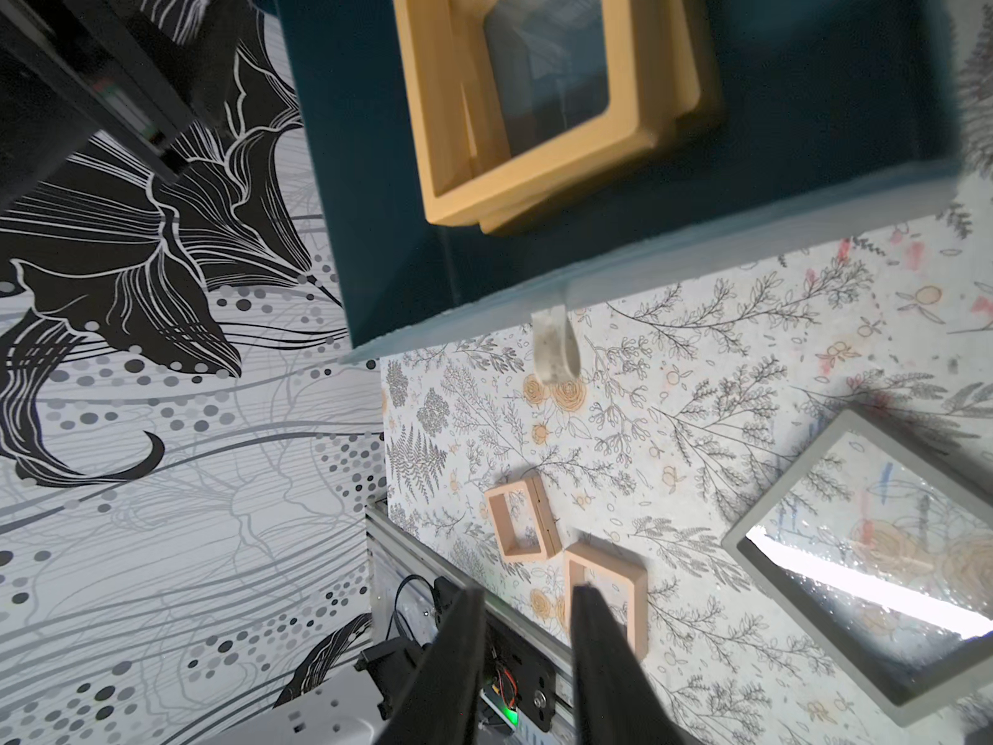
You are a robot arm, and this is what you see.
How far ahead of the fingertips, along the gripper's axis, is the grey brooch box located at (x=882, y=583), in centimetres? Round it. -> 9cm
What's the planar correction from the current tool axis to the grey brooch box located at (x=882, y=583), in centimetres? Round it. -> right: 19cm; down: 11cm
